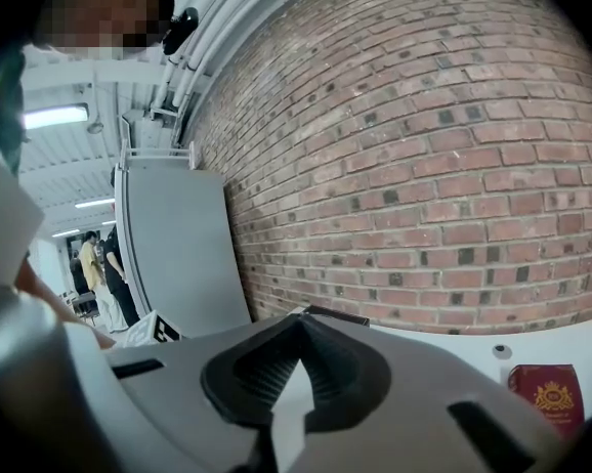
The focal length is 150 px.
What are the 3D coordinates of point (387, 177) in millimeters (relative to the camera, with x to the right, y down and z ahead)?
(249, -162, 372)

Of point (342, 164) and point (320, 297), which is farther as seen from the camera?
point (320, 297)

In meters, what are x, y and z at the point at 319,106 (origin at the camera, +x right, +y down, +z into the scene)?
(0.080, -0.458, 0.452)

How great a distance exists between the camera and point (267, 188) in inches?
27.05

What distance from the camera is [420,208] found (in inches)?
13.03

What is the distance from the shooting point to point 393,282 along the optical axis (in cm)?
40.1

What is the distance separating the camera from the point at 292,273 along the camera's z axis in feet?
2.215

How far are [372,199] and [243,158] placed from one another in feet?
2.319

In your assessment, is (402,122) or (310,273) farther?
(310,273)

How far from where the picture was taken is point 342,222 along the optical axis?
0.483 metres

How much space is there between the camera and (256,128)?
2.209 feet

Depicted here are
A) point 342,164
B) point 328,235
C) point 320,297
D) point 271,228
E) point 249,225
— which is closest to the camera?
point 342,164

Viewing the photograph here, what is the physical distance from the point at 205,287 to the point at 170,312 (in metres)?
0.215

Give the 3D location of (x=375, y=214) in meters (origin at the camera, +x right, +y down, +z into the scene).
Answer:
(0.227, -0.064, 0.412)

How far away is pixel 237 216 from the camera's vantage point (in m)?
0.907

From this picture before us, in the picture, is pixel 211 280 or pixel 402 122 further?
pixel 211 280

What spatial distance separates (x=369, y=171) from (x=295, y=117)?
371mm

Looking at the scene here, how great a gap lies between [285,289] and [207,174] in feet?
2.452

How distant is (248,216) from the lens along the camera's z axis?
2.707 feet

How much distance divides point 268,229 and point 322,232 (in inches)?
11.47

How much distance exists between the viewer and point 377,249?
423 mm

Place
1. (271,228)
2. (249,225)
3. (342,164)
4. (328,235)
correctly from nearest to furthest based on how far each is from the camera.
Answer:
1. (342,164)
2. (328,235)
3. (271,228)
4. (249,225)

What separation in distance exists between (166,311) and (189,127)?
6.596ft
